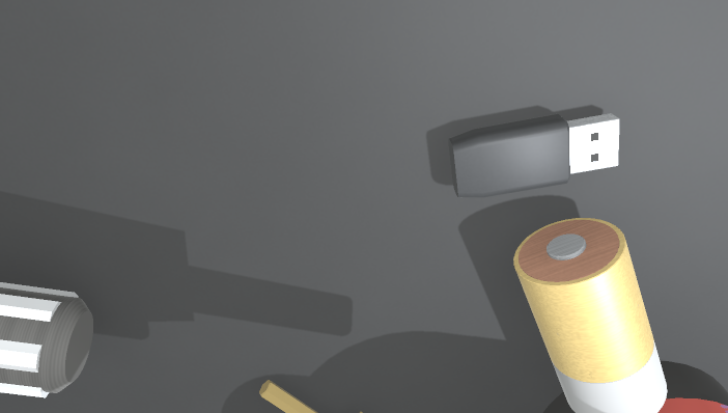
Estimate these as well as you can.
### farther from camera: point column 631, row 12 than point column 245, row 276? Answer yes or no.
no

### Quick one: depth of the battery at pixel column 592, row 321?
133 mm

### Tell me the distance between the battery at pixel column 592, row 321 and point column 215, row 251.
95 mm

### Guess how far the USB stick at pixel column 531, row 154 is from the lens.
132 mm

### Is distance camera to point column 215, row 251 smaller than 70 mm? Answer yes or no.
no

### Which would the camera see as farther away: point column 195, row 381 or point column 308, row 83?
point column 195, row 381

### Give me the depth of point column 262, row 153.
138 mm

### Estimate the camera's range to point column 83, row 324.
146 mm

